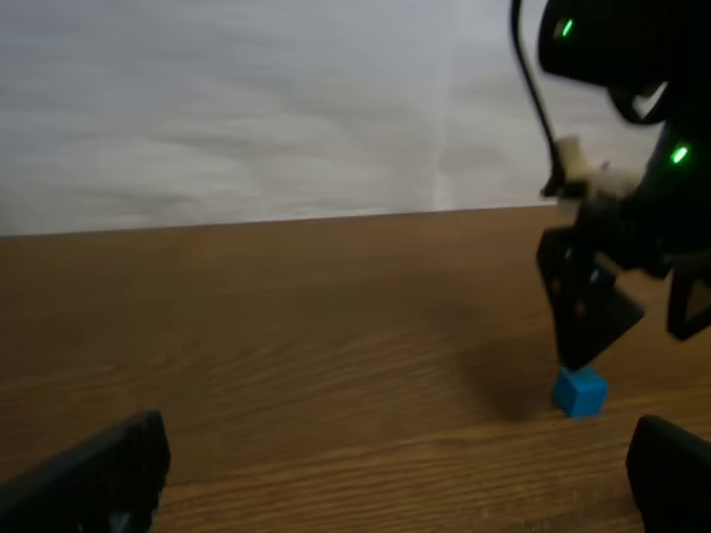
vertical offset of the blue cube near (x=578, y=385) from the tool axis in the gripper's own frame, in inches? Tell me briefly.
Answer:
You'd move 6.1 inches down.
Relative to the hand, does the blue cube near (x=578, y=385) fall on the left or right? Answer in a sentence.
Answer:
Relative to my fingers, the blue cube near (x=578, y=385) is on my right.
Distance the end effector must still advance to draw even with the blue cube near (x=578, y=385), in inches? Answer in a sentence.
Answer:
The forward distance from the fingertips along the gripper's axis to the blue cube near (x=578, y=385) is 8.2 inches.
